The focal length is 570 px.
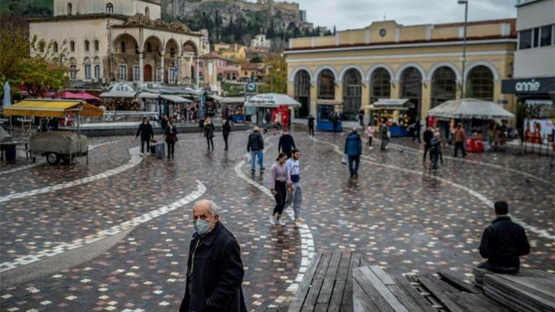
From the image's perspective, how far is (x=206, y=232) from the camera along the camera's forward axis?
4.77m

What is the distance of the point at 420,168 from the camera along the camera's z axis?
2214cm

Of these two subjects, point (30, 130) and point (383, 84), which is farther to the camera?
point (383, 84)

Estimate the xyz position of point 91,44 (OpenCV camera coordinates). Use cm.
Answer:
(-2001, -1201, 6184)

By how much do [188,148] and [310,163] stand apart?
779 cm

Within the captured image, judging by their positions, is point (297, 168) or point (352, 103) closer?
point (297, 168)

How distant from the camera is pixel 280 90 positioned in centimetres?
7844

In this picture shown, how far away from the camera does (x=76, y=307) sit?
7.22m

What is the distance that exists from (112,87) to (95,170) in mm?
29654

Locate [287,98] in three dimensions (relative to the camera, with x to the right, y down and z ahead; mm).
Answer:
(775, -4409, 44188)

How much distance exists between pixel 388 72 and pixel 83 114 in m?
34.6

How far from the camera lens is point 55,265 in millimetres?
8906

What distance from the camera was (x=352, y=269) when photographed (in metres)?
7.13

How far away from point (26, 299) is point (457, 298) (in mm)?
5370

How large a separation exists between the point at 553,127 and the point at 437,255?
23.6 metres

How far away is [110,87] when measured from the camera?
1973 inches

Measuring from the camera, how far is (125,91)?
152ft

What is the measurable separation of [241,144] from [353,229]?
19802 mm

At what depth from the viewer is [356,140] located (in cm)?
1934

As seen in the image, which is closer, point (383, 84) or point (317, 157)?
point (317, 157)

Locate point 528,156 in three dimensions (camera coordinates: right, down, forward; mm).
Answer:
(12284, 17, 28094)

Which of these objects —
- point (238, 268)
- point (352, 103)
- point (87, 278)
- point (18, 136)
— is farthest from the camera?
point (352, 103)

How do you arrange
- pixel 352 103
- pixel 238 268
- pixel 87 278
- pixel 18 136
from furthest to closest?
pixel 352 103 → pixel 18 136 → pixel 87 278 → pixel 238 268
